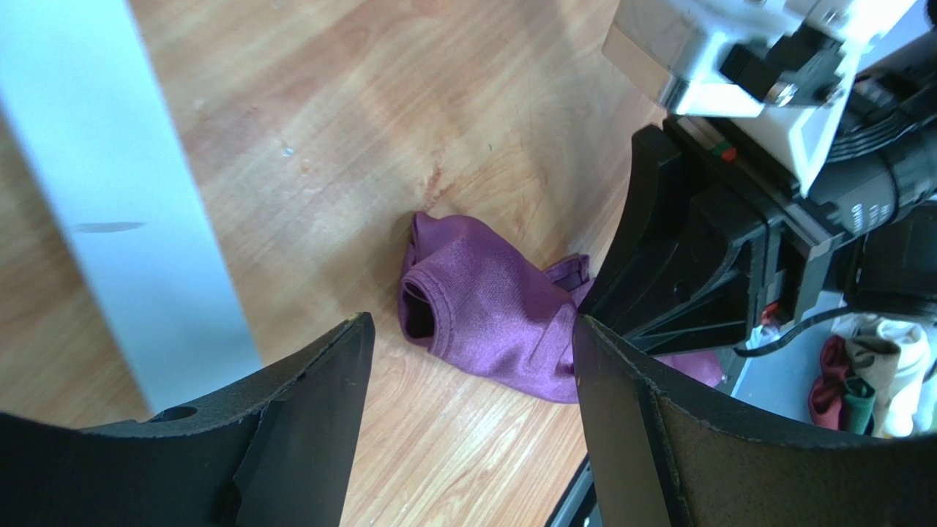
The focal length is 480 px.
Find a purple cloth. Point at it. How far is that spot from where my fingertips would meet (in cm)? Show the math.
Where the fingertips would meet: pixel (472, 328), depth ≈ 14.9 cm
Purple cloth: pixel (486, 308), depth ≈ 18.2 cm
Ahead = object depth − fingertip depth = 18.2 − 14.9 = 3.3 cm
Right of the fingertips ≈ 0.5 cm
Down from the fingertips ≈ -0.3 cm
Distance = √(ahead² + right² + down²) = √(3.3² + 0.5² + (-0.3)²) = 3.4 cm
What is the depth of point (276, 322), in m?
0.160
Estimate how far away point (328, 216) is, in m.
0.167
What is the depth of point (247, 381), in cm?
9.2
